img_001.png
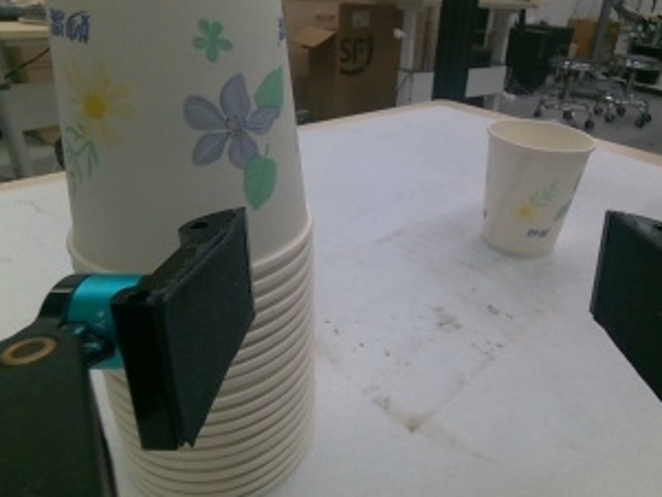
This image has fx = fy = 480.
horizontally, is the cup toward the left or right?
right

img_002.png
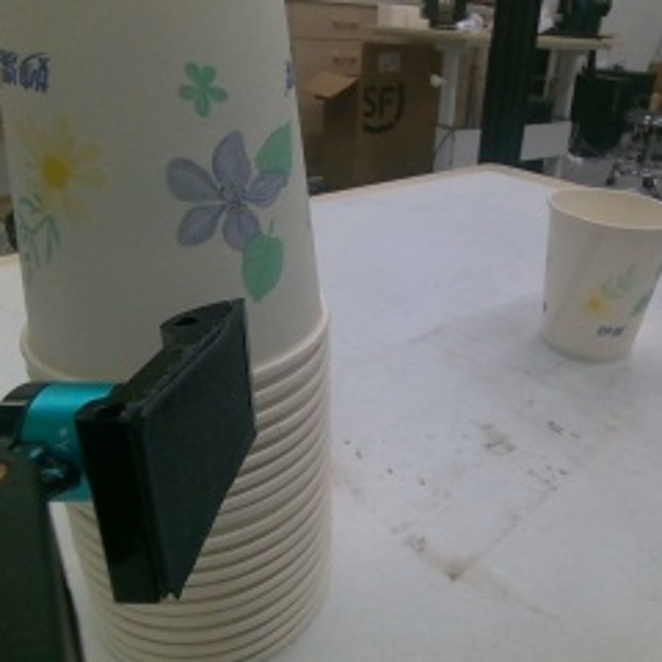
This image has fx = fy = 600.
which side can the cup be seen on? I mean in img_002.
right

